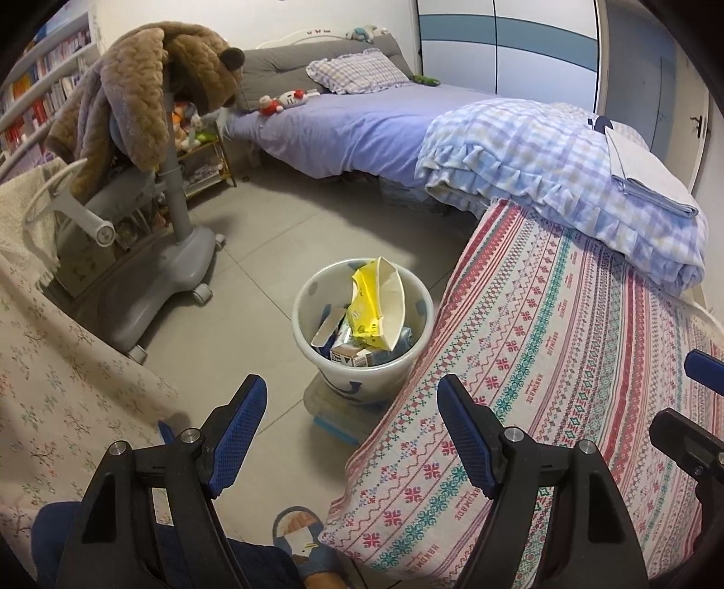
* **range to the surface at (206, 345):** 0.70 m.
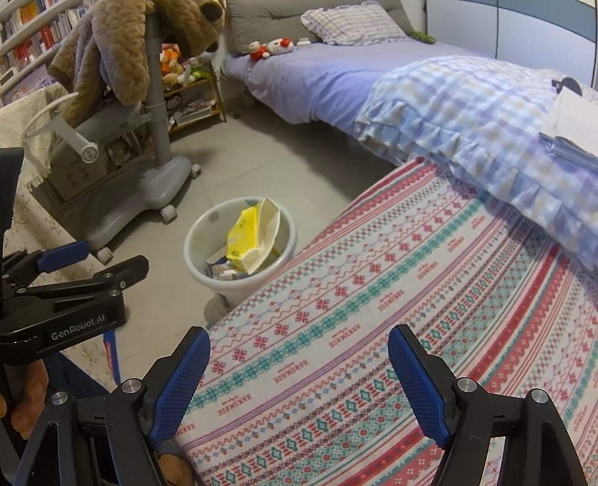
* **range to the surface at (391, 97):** 0.46 m.
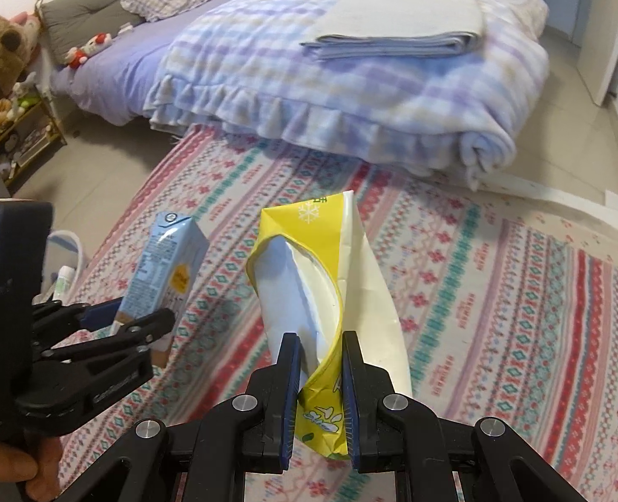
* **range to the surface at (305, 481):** 0.18 m.
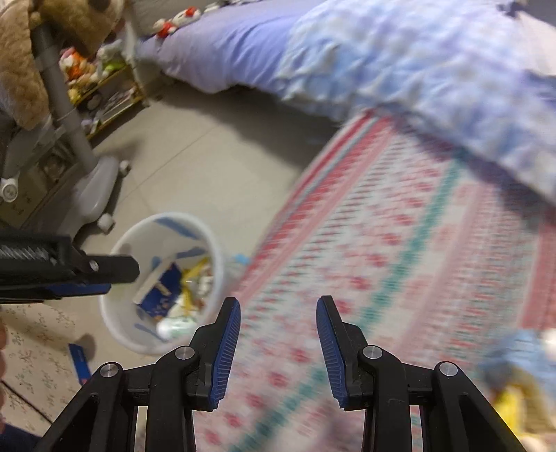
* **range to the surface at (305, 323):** 0.20 m.
